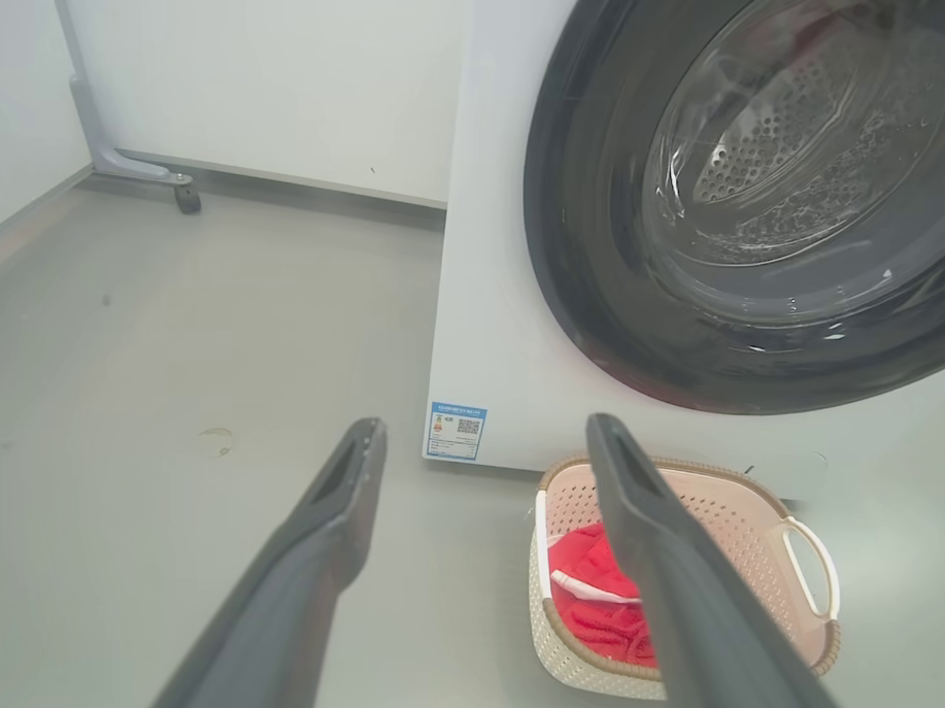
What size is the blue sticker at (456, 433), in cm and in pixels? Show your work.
Real size ≈ 7.1 cm
Edge pixels: (427, 429), (481, 437)
Size in pixels = √((481 - 427)² + (437 - 429)²) = 55 px
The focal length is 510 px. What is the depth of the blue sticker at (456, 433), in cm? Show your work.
Depth = focal length · real size / size in pixels = 510 · 7.1 / 55 = 65.8 cm
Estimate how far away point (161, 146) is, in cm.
108.3
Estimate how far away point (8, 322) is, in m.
0.801
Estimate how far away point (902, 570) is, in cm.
73.8
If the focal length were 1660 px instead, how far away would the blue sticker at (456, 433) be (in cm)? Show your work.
Depth = focal length · real size / size in pixels = 1660 · 7.1 / 55 = 214.3 cm
